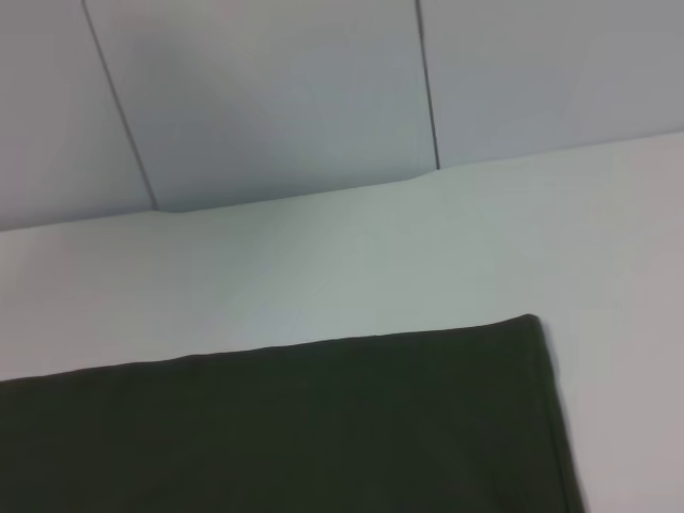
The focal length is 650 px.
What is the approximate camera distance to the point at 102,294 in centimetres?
69.8

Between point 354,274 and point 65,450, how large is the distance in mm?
286

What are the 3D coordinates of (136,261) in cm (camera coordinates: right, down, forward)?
(-24.7, 0.3, 75.8)

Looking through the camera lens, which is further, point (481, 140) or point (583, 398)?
point (481, 140)

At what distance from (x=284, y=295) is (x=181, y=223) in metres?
0.287

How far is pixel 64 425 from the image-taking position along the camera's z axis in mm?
498

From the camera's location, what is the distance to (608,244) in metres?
0.579

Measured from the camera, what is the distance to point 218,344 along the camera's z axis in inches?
21.97

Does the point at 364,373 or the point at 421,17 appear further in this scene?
the point at 421,17

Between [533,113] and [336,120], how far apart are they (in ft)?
0.763

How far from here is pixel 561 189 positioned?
2.307ft

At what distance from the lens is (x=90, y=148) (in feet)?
2.829

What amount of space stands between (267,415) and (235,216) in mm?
413

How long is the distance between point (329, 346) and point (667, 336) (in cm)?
24.5

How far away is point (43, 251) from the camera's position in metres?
0.847

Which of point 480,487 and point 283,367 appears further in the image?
point 283,367

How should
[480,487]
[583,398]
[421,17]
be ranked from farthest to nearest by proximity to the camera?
[421,17]
[583,398]
[480,487]

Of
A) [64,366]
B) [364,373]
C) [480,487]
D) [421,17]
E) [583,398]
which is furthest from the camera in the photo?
[421,17]

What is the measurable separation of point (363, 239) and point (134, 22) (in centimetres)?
37.9

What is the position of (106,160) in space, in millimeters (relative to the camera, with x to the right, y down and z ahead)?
(-321, -131, 868)

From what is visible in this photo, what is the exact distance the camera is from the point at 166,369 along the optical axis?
0.539 metres

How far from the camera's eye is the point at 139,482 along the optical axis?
0.426 m

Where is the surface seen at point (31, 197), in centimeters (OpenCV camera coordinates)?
(-44.5, -8.7, 92.0)
